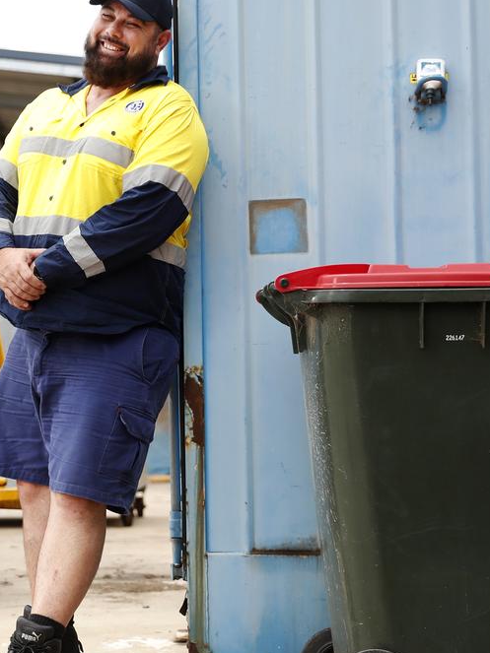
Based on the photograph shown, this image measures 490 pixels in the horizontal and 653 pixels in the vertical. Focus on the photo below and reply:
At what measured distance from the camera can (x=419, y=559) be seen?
2815mm

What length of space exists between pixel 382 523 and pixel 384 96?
4.23ft

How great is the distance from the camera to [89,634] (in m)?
4.78

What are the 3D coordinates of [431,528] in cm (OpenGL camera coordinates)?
(43, -47, -281)

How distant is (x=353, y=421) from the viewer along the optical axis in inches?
112

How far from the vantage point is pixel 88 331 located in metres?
3.20

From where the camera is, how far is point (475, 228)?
342 cm

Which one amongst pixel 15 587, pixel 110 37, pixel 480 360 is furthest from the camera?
pixel 15 587

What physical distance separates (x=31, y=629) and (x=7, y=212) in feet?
3.80

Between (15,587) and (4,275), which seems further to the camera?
(15,587)

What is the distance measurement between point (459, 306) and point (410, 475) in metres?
0.41

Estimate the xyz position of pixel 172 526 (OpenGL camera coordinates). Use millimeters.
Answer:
(-213, -584, -3556)

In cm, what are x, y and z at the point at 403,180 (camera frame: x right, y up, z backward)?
(45, 41, -345)

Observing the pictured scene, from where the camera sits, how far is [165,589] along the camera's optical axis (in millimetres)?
6372

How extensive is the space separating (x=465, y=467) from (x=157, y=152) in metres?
1.16

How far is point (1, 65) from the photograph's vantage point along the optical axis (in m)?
10.9

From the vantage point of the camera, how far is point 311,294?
2903 millimetres

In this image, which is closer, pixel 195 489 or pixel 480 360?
pixel 480 360

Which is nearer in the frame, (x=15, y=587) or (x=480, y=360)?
(x=480, y=360)

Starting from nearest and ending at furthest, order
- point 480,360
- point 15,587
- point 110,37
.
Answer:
point 480,360, point 110,37, point 15,587

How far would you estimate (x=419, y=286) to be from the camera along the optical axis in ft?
9.25

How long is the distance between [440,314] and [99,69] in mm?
1251

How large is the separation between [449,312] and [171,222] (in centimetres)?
81
